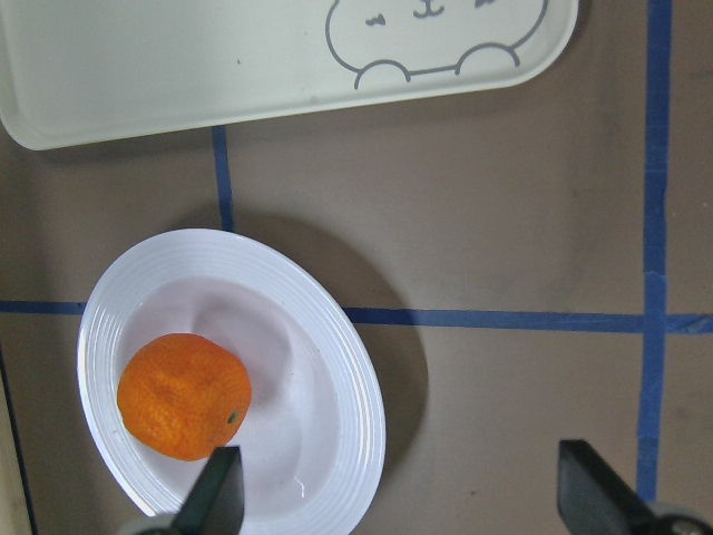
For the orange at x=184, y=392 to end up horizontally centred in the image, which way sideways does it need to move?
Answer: right
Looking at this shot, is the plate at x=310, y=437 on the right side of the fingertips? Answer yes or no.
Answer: no
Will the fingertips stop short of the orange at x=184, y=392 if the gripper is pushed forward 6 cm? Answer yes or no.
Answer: yes
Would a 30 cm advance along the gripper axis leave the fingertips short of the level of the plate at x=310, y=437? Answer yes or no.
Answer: no
